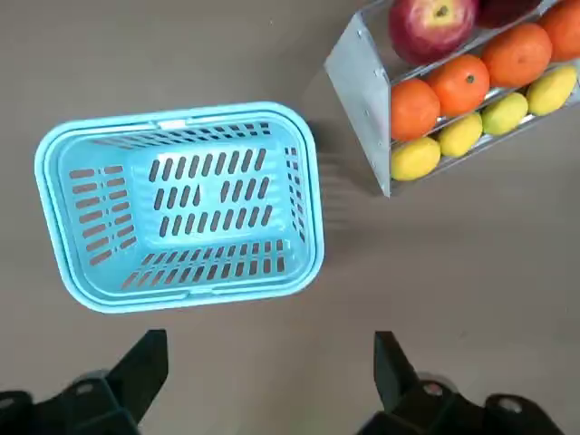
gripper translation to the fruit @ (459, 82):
8.1 inches to the right; 7.3 inches up; 11.6 inches forward.
